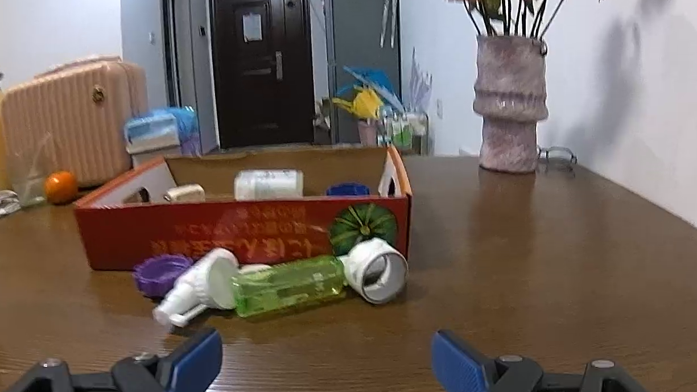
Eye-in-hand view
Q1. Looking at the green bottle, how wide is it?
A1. around 35 mm

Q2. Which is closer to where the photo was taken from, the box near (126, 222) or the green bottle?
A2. the green bottle

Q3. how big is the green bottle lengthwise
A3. around 85 mm

